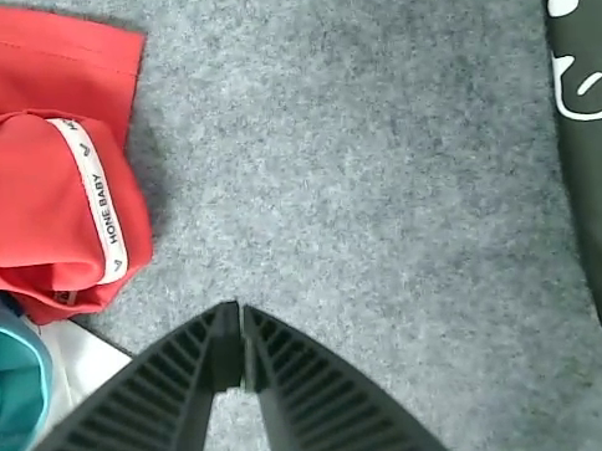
Is the red shirt @ column 3, row 183 more in the foreground than the spot at pixel column 407, row 390?
Answer:
Yes.
Estimate the camera's range to the spot at pixel column 49, row 416. In millimetres, please.
Answer:
About 256 mm.
Estimate how far from the lens the spot at pixel column 496, row 434 is. In millimetres, please.
Answer:
About 261 mm.
Please tell me the depth of the spot at pixel column 123, row 165 as seen from the camera. In millimetres, please.
Answer:
About 216 mm.
Range to the spot at pixel column 422, row 5? In millimetres, please.
Answer:
About 236 mm.
What's the straight distance from the red shirt @ column 3, row 183 over to the spot at pixel column 422, row 5? In millimetres, please.
Answer:
About 176 mm.
Could you estimate how far the spot at pixel column 429, row 109 is from the camera? In millimetres, please.
Answer:
About 242 mm.
